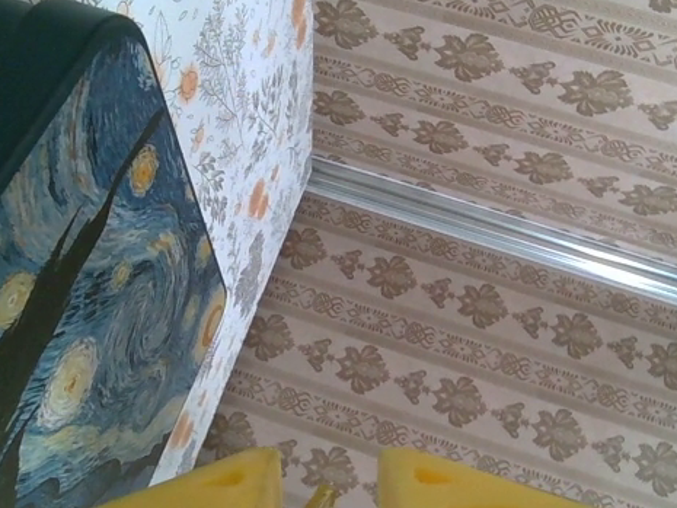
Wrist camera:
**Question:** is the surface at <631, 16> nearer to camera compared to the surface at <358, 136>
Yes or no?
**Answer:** yes

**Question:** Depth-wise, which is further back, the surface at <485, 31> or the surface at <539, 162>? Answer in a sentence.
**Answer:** The surface at <539, 162> is the farther one.

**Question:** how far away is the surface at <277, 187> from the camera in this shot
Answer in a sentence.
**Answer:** The surface at <277, 187> sits about 25 inches away.

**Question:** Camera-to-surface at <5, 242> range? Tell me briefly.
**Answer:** Depth: 4 inches.

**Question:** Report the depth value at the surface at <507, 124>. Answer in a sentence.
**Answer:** The surface at <507, 124> sits about 26 inches away.

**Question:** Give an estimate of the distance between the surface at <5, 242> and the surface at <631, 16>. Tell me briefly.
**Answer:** approx 22 inches

